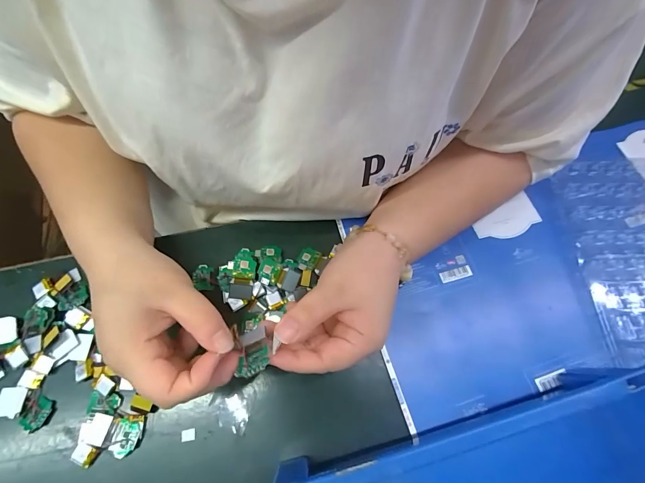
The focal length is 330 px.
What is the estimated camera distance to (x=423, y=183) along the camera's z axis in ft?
0.942

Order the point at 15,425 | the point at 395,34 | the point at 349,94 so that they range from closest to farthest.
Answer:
the point at 395,34 < the point at 349,94 < the point at 15,425

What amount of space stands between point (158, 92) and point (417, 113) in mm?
170

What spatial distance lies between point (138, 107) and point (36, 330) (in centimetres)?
21.9

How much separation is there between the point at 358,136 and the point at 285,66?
6.5 centimetres

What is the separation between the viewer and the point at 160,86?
21.0 centimetres

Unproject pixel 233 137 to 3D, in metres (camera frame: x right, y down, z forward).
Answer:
(-0.063, -0.074, 0.236)

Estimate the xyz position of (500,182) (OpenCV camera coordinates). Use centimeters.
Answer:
(16.3, -5.4, 30.3)

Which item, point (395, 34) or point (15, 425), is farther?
point (15, 425)

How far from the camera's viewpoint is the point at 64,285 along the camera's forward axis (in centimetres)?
31.0

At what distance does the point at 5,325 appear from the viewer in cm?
28.7

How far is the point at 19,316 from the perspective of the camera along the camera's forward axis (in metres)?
0.294

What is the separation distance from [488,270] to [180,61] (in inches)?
12.67

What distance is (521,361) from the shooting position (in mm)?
302

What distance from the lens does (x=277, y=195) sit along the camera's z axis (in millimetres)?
268

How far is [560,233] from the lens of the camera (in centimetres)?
35.5

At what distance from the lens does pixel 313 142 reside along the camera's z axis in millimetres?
224

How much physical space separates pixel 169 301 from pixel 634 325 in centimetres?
40.6

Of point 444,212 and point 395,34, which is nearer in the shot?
point 395,34

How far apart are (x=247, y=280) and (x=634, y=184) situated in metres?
0.442

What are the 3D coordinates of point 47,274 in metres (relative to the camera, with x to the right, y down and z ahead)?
(-0.260, 0.031, 0.312)

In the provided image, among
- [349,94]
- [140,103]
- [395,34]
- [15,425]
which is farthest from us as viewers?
[15,425]

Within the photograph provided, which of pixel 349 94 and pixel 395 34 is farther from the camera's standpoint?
pixel 349 94
